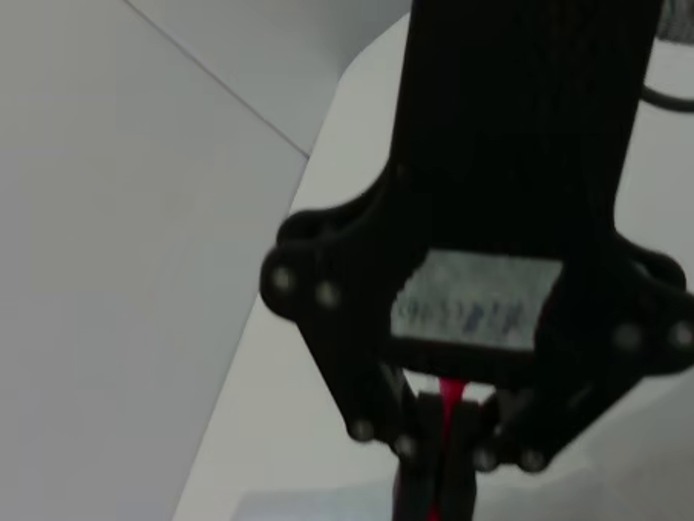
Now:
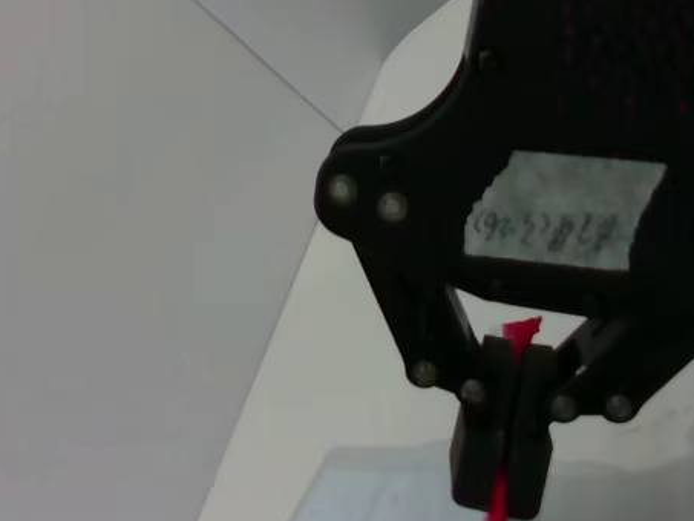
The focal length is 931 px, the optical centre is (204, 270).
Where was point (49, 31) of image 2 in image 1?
out of view
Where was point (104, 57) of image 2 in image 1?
[53, 82]
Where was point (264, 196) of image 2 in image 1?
[221, 220]
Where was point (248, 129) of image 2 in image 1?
[204, 151]
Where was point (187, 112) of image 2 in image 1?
[141, 136]
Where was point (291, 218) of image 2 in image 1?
[250, 241]
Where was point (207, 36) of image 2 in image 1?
[160, 56]
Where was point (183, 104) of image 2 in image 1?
[136, 128]
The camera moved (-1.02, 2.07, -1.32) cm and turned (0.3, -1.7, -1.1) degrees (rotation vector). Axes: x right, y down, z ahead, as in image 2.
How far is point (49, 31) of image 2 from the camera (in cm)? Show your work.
In image 1: out of view, so can't triangulate
Depth by eye ~ 57.9 cm
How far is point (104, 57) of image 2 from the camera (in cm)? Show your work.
In image 1: (53, 82)
Lens distortion: small
With the camera's turn undone = (53, 82) rotated by (-0.3, 1.7, 1.1) degrees = (85, 85)
Shift in y = 85 - 57 = 28 px
Pixels from centre = 85 - 270 = -185 px
Depth = (focal length * move down - pixels from centre * move ahead) / shift = (931 * 2.07 - (-185) * (-1.32)) / 28 = (1927.17 - 244.2) / 28 = 1682.97 / 28 = 60.1 cm
